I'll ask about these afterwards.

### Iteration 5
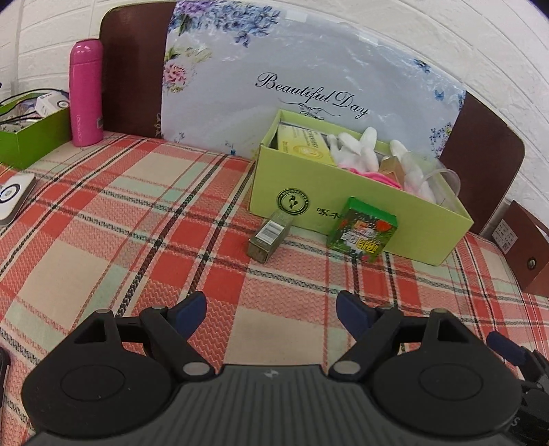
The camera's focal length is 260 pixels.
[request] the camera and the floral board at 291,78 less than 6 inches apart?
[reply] no
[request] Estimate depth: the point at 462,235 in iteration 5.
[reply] about 10.2 inches

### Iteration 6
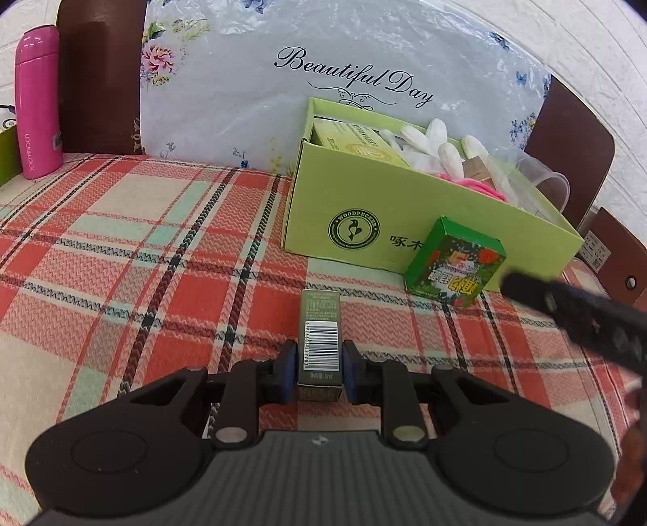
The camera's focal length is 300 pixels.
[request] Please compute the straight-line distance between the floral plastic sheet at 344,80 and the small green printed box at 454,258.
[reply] about 8.4 inches
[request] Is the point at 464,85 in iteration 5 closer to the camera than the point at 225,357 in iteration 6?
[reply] no
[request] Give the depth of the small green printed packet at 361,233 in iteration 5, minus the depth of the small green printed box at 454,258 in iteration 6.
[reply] 2.5 inches
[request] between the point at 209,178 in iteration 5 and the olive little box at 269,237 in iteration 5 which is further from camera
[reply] the point at 209,178 in iteration 5
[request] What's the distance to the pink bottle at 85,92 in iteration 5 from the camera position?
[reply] about 11.5 inches
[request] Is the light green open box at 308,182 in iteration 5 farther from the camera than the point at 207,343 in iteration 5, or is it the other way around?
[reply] the light green open box at 308,182 in iteration 5
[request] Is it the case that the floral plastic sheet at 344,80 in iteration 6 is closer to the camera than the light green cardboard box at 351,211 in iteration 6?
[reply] no
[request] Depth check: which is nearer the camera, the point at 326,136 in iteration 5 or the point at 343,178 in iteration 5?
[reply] the point at 343,178 in iteration 5
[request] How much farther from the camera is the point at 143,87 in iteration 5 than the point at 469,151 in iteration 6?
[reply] 2.1 inches
